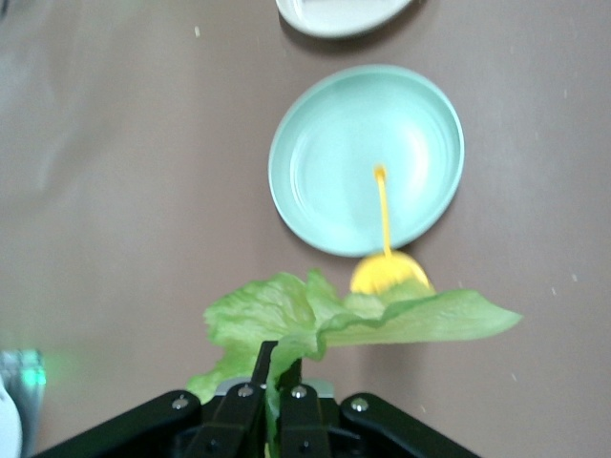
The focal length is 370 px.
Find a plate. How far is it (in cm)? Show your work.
Location: (368, 116)
Endpoints: (269, 184), (462, 135)
Apparent span = sqrt((462 - 269)^2 + (184 - 135)^2) = 199 px
Real span ≈ 20.0 cm
Distance from the camera = focal length * real span / apparent span = 370 * 20.0 / 199 = 37.2 cm
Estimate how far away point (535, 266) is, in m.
0.32
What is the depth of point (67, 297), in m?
0.52
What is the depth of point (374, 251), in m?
0.35
